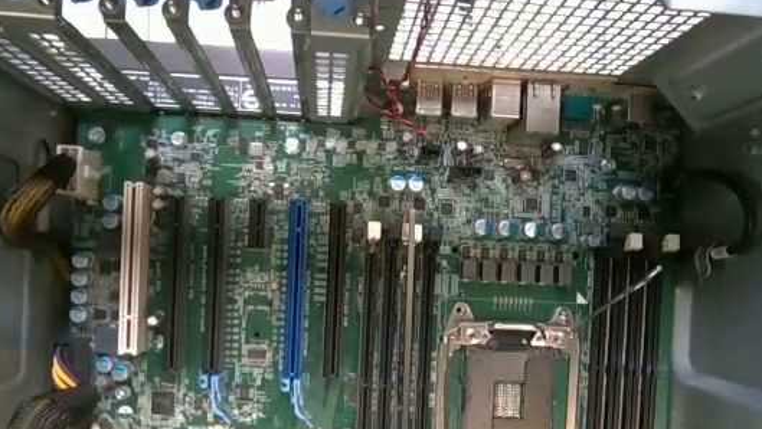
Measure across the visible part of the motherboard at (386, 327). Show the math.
Real size ≈ 26.9 cm
Endpoints: (74, 340), (588, 319)
Apparent size = √((588 - 74)² + (340 - 319)²) = 514 px
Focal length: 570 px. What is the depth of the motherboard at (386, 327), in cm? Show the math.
Depth = focal length · real size / apparent size = 570 · 26.9 / 514 = 29.8 cm
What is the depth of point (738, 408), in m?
0.260
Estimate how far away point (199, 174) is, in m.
0.293
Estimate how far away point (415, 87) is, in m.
0.283
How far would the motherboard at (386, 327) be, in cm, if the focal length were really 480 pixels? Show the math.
Depth = focal length · real size / apparent size = 480 · 26.9 / 514 = 25.1 cm
